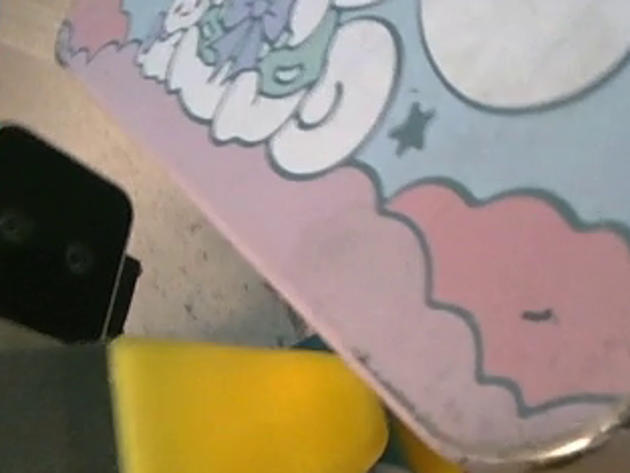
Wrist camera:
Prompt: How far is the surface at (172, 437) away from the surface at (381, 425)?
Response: ~2.9 centimetres

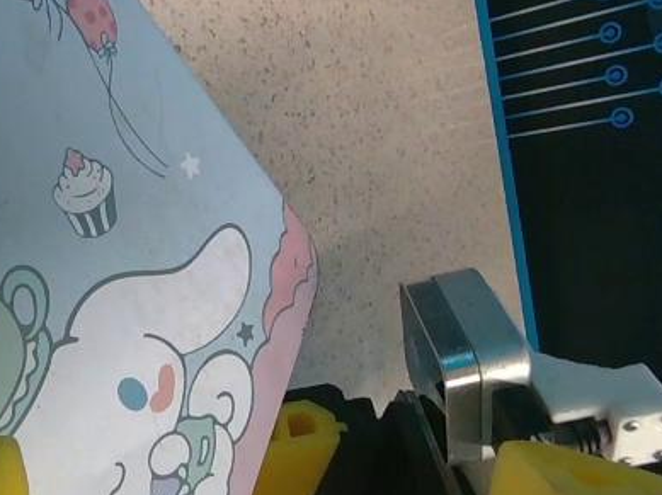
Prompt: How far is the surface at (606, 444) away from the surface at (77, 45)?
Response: ~15.4 centimetres

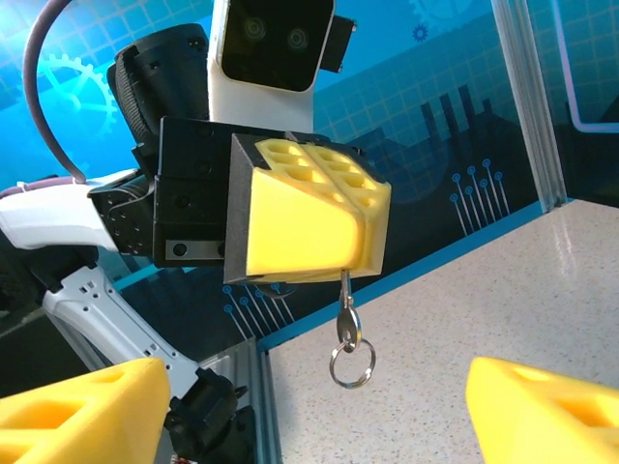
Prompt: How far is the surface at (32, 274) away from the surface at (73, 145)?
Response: ~34.5 centimetres

